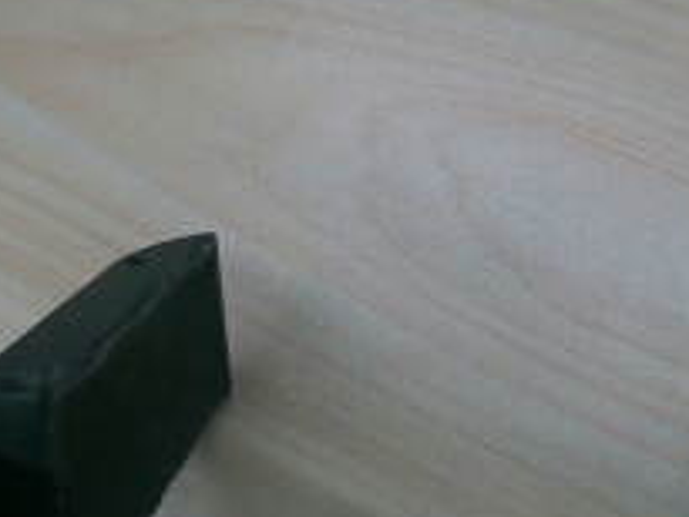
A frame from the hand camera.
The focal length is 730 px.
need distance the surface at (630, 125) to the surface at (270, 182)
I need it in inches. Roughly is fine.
It comes to 2 inches.
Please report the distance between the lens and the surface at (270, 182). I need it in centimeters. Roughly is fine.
Looks like 12 centimeters.
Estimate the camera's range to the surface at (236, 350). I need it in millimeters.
Approximately 109 millimeters.
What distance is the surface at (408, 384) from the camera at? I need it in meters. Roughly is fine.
The surface at (408, 384) sits about 0.10 meters away.
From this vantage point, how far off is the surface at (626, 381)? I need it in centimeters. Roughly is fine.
The camera is 10 centimeters from the surface at (626, 381).
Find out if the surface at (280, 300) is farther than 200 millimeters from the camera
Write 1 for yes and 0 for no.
0
